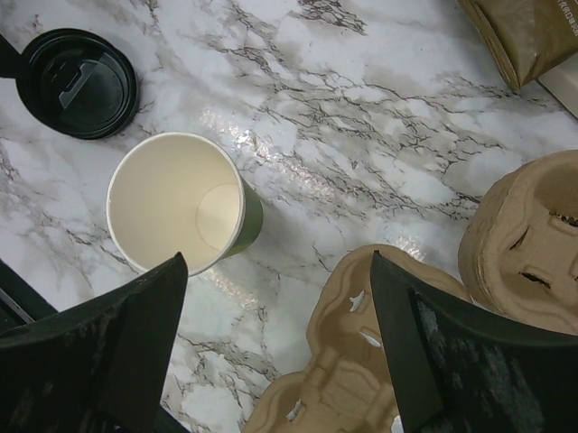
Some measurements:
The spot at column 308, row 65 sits 32 cm from the camera.
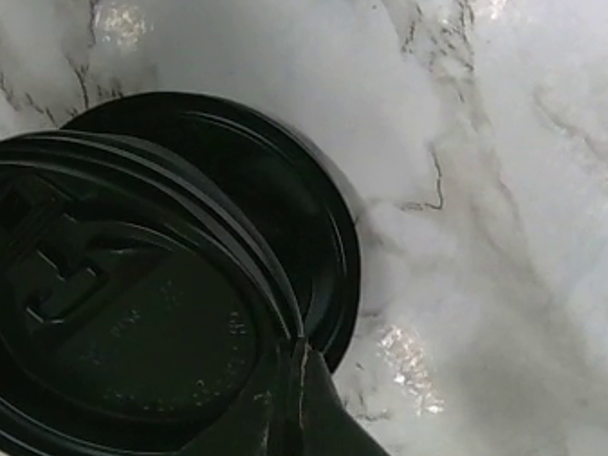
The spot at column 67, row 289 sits 17 cm from the camera.
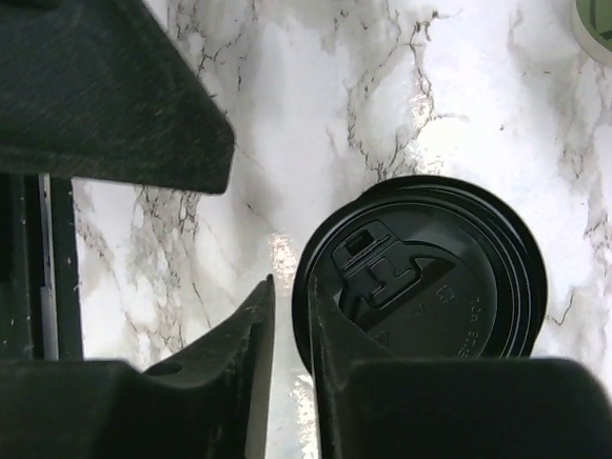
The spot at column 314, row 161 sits 21 cm from the camera.
